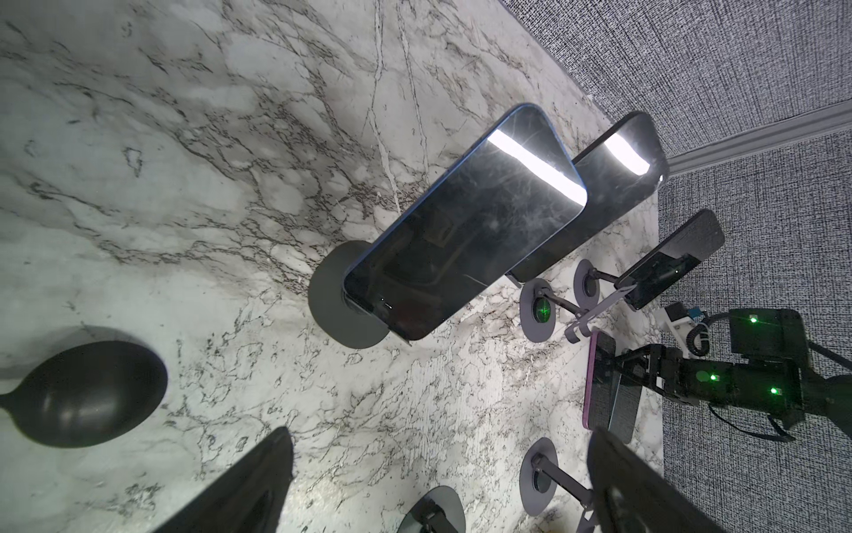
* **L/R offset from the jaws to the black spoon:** 6.6 inches to the left.
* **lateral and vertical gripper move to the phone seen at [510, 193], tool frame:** 1.6 inches to the right and 2.0 inches up.
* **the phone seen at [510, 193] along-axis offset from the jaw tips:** 3.9 inches.
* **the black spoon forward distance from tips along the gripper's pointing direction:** 1.7 inches.
